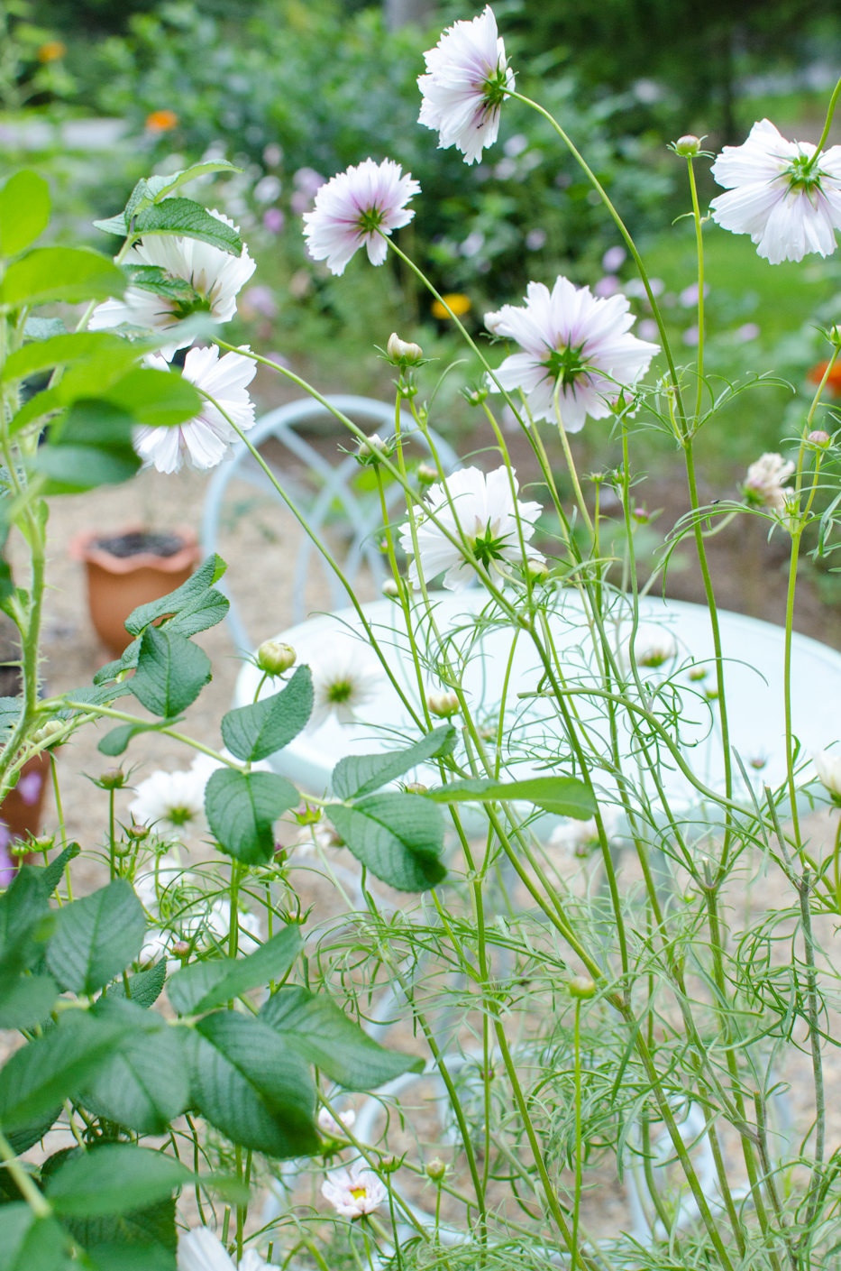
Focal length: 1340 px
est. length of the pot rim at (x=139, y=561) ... 0.20 meters
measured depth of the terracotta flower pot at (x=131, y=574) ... 2.00 meters
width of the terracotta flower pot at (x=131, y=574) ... 0.19 meters
